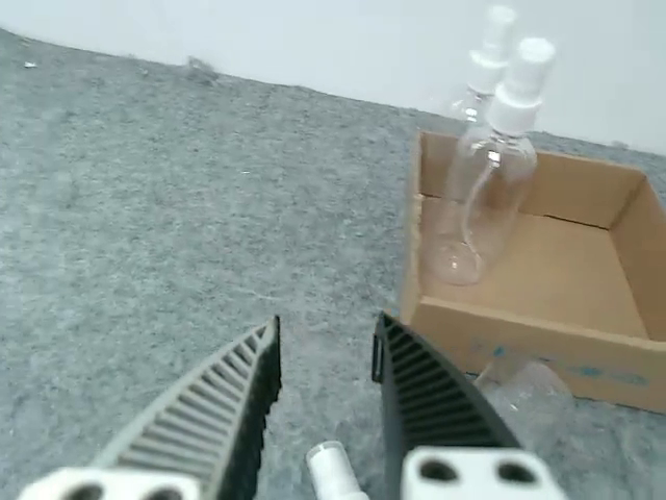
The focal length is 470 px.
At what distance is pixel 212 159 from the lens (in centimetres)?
35.5

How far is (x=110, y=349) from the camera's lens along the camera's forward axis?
0.244 metres

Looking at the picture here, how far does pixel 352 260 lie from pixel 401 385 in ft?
0.672

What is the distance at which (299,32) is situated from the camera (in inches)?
16.13

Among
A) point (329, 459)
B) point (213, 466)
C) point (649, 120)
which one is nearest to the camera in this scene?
point (213, 466)

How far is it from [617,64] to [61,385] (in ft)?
1.484

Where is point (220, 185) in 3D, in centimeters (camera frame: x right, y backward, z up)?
(-8.0, -33.7, 4.8)

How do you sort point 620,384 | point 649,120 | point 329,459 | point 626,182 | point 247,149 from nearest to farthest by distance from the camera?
point 329,459 < point 620,384 < point 626,182 < point 247,149 < point 649,120

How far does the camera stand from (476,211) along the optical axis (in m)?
0.268

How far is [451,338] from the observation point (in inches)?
9.05

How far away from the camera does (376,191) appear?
1.141 feet

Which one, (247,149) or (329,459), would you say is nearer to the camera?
(329,459)

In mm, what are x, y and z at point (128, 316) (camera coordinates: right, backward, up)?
(-111, -258, -34)

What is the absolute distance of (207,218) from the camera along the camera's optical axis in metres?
0.313

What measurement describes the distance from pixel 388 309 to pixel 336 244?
0.059 m

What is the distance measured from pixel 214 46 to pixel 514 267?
32.4 centimetres

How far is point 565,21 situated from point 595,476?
327 mm

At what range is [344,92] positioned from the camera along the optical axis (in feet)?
1.438

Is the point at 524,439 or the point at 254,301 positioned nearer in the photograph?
the point at 524,439

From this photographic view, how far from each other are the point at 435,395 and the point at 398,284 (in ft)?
0.654

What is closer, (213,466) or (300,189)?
(213,466)

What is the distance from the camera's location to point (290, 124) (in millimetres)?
395

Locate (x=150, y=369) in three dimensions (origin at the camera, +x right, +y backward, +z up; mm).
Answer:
(-92, -239, -59)
